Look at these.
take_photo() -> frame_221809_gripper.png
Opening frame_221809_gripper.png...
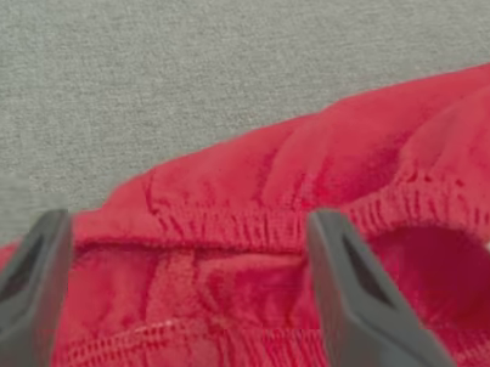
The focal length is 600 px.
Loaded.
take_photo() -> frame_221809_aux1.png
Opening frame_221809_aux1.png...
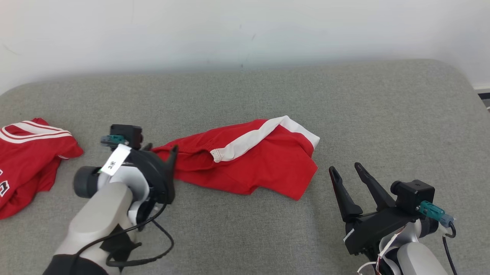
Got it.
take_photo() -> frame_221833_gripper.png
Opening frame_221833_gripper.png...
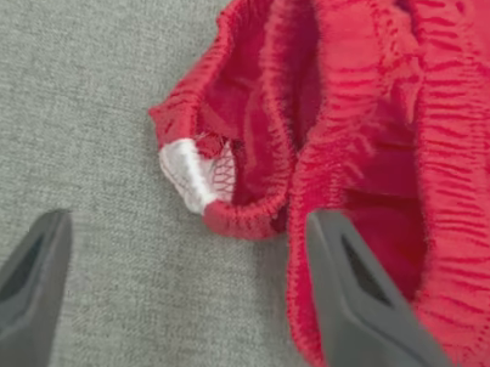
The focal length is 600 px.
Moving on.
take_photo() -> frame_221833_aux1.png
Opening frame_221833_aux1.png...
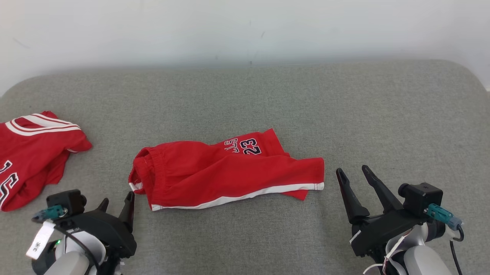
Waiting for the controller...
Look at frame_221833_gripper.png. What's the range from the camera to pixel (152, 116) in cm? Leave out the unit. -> 15.4
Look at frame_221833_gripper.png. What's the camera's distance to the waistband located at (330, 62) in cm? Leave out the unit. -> 12.4
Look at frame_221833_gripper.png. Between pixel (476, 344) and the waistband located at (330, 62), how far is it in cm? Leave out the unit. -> 6.4
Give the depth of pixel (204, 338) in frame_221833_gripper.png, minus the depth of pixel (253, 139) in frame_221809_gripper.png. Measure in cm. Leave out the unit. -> -4.3
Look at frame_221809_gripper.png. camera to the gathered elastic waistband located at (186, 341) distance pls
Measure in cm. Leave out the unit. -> 13.2
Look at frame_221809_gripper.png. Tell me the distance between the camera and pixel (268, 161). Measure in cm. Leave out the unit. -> 18.2
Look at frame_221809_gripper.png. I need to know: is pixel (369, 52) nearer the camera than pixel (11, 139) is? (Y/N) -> N
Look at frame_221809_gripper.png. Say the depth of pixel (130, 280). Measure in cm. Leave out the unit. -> 14.6
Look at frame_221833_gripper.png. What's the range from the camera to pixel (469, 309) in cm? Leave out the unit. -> 12.3
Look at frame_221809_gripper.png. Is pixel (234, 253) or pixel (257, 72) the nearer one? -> pixel (234, 253)
